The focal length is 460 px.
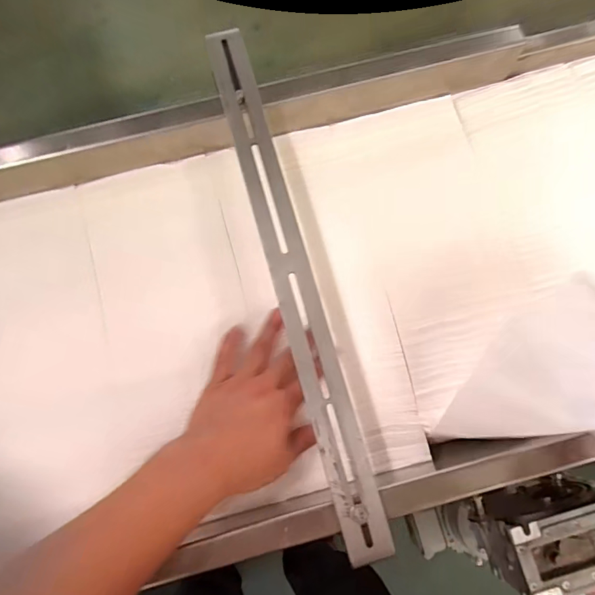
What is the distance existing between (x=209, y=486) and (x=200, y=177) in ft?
1.128

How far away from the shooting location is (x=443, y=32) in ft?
5.031

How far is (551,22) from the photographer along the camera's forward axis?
1570 millimetres

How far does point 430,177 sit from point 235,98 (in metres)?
0.245

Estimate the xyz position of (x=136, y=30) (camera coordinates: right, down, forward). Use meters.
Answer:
(-0.628, -1.043, 1.777)

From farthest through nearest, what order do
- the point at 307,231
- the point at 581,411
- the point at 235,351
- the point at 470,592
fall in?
the point at 470,592, the point at 307,231, the point at 235,351, the point at 581,411

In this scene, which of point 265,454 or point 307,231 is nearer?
point 265,454

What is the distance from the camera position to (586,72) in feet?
1.888

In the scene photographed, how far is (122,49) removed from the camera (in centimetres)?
177.4

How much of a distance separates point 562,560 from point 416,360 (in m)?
0.284

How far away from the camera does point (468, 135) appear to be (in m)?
0.556

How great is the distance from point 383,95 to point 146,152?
0.291 m

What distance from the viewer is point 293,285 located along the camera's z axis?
0.447 meters

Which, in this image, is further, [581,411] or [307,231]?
[307,231]

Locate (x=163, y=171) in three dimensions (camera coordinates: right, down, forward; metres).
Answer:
(-0.159, -0.149, 0.541)

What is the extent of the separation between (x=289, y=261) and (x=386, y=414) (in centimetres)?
19.0

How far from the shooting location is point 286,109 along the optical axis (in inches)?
21.46

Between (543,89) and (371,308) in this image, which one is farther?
(543,89)

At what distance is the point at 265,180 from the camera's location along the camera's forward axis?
473mm

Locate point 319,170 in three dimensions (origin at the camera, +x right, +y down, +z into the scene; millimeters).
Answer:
(27, -153, 548)

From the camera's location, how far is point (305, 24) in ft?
6.042

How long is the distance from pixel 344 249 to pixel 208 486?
0.289 m

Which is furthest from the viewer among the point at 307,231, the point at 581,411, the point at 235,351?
the point at 307,231
